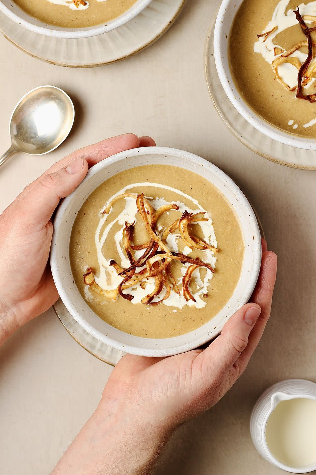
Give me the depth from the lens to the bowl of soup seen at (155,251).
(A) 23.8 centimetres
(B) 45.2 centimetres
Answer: (B)
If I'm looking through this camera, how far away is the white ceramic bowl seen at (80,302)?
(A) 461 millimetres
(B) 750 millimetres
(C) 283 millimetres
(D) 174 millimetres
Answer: (A)
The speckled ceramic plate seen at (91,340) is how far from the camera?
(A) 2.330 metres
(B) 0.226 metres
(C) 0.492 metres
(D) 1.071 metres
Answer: (C)
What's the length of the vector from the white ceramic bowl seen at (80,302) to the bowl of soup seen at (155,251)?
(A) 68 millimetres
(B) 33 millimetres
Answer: (A)
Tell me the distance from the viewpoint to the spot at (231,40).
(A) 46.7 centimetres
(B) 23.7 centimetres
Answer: (A)
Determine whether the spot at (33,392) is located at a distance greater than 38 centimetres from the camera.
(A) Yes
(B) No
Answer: (A)
